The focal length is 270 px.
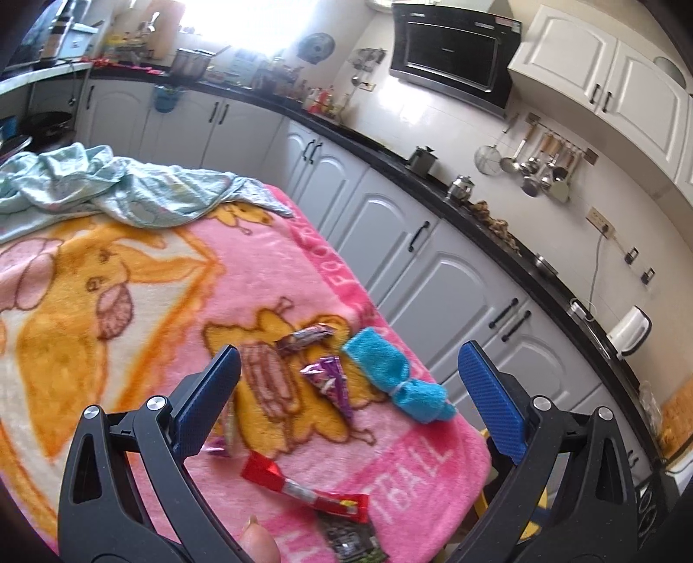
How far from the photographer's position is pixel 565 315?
0.563 metres

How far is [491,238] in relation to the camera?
0.734 m

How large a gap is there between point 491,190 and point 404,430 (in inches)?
51.15

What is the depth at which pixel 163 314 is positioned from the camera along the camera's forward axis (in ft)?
0.789

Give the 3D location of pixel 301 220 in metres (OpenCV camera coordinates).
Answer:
(-0.103, -0.125, 0.592)

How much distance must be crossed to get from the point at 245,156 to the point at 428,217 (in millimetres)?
1224

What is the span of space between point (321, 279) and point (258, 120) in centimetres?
139.5

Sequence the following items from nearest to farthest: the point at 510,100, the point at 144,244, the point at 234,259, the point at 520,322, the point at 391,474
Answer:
the point at 391,474 → the point at 144,244 → the point at 234,259 → the point at 520,322 → the point at 510,100

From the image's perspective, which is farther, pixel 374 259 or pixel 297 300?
pixel 374 259

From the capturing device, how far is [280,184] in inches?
58.36

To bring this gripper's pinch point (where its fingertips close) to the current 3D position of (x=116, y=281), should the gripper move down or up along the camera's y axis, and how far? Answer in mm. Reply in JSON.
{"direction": "up", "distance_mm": 28}

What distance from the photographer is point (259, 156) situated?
153.0cm

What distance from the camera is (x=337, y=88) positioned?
6.047 feet

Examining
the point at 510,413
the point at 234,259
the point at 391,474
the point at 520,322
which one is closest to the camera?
the point at 510,413

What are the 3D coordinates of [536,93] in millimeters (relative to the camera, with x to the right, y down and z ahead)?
(896, -859, 790)

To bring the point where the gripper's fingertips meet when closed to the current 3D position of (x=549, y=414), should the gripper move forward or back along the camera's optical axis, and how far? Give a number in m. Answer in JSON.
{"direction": "back", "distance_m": 0.074}

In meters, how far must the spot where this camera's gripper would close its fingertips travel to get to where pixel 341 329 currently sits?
0.231

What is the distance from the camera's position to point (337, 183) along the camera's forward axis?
1171mm

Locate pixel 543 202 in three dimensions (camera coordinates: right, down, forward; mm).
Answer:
(963, -355, 1006)

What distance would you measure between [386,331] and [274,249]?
0.236 m

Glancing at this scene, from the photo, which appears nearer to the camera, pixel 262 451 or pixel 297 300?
pixel 262 451

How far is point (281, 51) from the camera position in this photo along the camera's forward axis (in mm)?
1455

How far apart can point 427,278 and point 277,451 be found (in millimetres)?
794

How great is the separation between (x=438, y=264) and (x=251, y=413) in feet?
2.571

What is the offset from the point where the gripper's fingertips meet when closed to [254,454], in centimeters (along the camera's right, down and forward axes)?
(-7.5, 11.3, 4.4)

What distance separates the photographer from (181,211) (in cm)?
38.0

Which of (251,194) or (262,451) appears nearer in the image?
(262,451)
